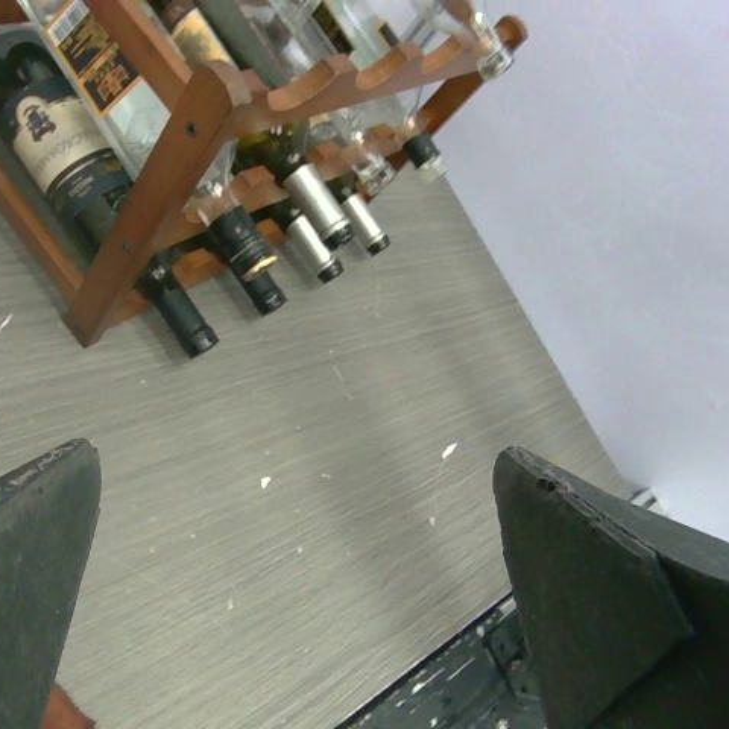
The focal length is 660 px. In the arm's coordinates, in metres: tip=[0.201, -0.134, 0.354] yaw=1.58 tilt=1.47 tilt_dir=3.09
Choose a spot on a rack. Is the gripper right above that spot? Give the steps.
Rack: at (222, 105)
Where the gripper would land: (4, 664)
Error right in the image: about 0.003 m
Error up in the image: about 0.227 m
Image right, in the arm's axes = (cos(yaw), sin(yaw)) = (cos(1.58), sin(1.58)) = (-0.009, 1.000)
Image up, in the arm's axes = (-sin(yaw), cos(yaw)) = (-1.000, -0.009)
Move = error right * image right + error up * image up = 0.003 * (-0.009, 1.000) + 0.227 * (-1.000, -0.009) = (-0.227, 0.001) m
Goal = tip + move = (0.201, -0.134) + (-0.227, 0.001) = (-0.026, -0.133) m
Distance to move = sqrt((-0.227)^2 + 0.001^2) = 0.227 m
Lined up (within 0.02 m)? 0.227 >= 0.02, so no
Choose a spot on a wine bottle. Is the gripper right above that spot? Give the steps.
Wine bottle: at (47, 129)
Where the gripper would land: (4, 664)
Error right in the image: about -0.071 m (as if seen from straight overhead; perspective puts the point's pixel right of the landing spot)
Error up in the image: about 0.361 m
Image right, in the arm's axes = (cos(yaw), sin(yaw)) = (cos(1.58), sin(1.58)) = (-0.009, 1.000)
Image up, in the arm's axes = (-sin(yaw), cos(yaw)) = (-1.000, -0.009)
Move = error right * image right + error up * image up = -0.071 * (-0.009, 1.000) + 0.361 * (-1.000, -0.009) = (-0.360, -0.074) m
Goal = tip + move = (0.201, -0.134) + (-0.360, -0.074) = (-0.159, -0.208) m
Distance to move = sqrt((-0.360)^2 + (-0.074)^2) = 0.368 m
Lined up (within 0.02 m)? 0.368 >= 0.02, so no
